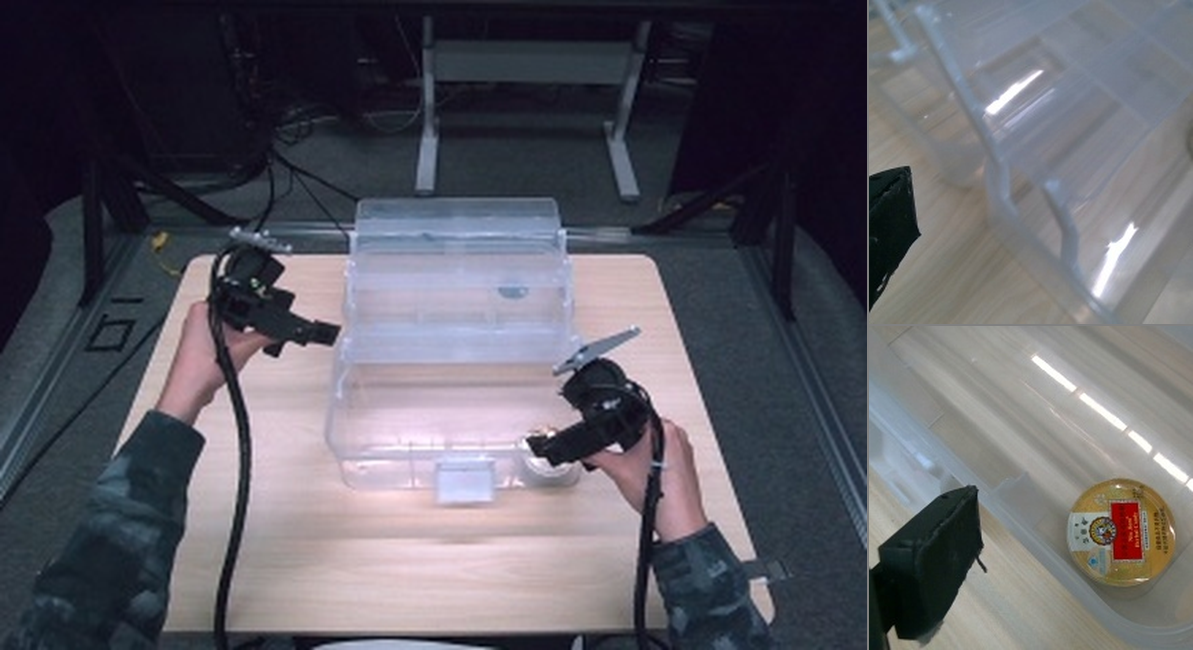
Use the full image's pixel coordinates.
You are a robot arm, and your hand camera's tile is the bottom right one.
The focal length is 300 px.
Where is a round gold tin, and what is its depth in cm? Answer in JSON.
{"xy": [1121, 531], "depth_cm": 18.8}
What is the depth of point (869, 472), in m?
0.234
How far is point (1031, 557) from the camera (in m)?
0.216
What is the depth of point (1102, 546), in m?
0.186
